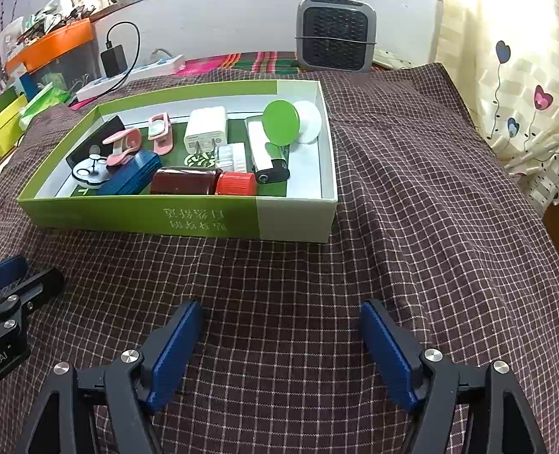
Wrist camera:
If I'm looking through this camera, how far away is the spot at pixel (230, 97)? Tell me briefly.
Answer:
The camera is 8.4 inches from the spot at pixel (230, 97).
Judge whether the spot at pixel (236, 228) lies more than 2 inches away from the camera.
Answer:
yes
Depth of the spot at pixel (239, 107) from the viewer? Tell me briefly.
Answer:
Close to 8.7 inches.
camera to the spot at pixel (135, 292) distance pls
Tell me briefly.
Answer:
4.8 inches or so.
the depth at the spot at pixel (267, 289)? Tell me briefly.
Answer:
4.9 inches, roughly.
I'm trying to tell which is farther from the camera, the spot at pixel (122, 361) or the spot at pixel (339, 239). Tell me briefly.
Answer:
That would be the spot at pixel (339, 239).
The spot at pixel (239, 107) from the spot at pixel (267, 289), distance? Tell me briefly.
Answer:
Looks like 6.9 inches.
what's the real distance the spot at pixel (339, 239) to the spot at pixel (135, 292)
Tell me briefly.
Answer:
About 4.6 inches apart.
